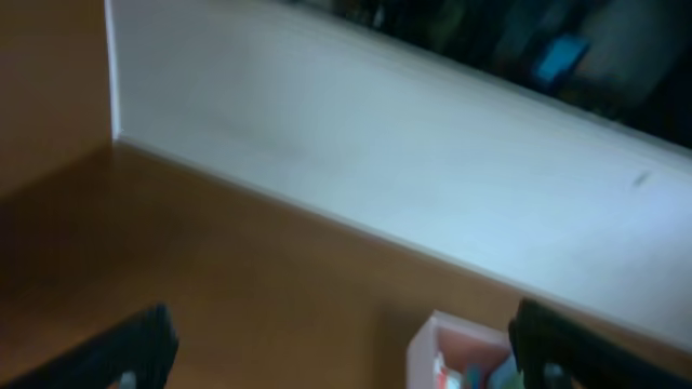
Say whether the surface at (188, 243) is located less than 300 mm from the camera that shot this. True or false?
Answer: False.
Say which is more distant from the camera: the surface at (437, 93) or the surface at (407, 224).
Answer: The surface at (407, 224).
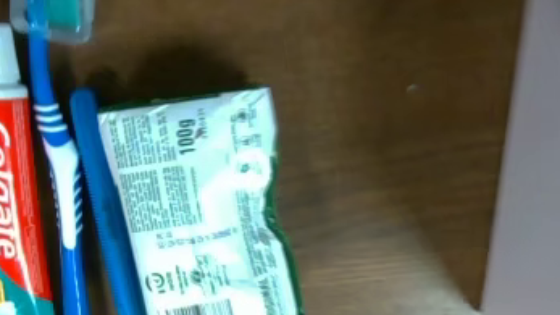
Say whether the surface at (347, 312) is located less than 370 mm from the camera that shot this. True or false?
Answer: True.
Say which is more distant from the camera: the surface at (455, 100) or the surface at (107, 157).
Answer: The surface at (455, 100).
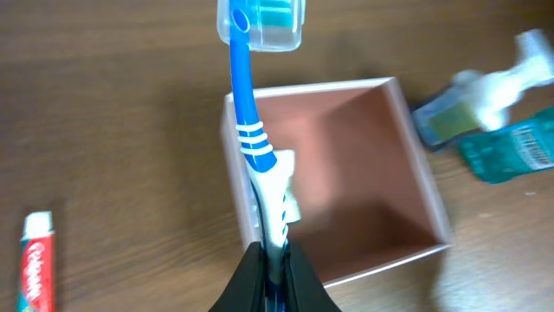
Say whether the surface at (517, 287) is located less than 200 mm from the camera that shot this. True or false?
Answer: False.
Say which is more distant from the camera: the surface at (249, 281) or the surface at (86, 237).
Answer: The surface at (86, 237).
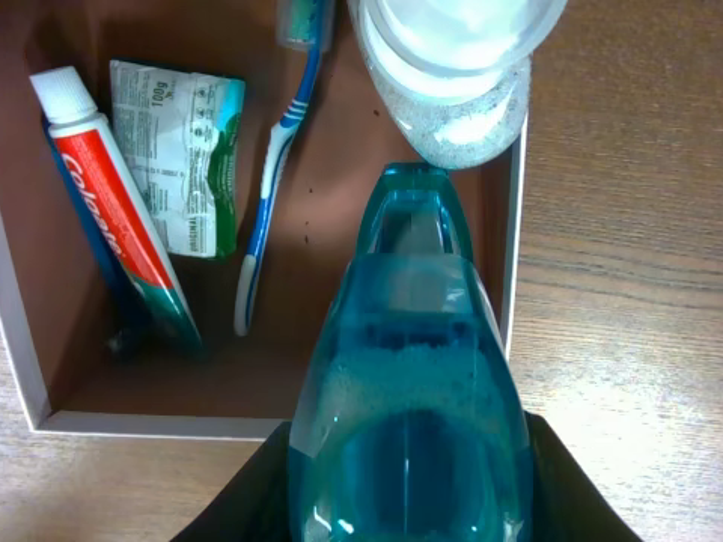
Say whether the surface at (613, 185) is located less than 100 mm from the camera that shot this. True or false?
Answer: False.
Say which is more distant from the camera: the surface at (476, 417) or the surface at (125, 225).
Answer: The surface at (125, 225).
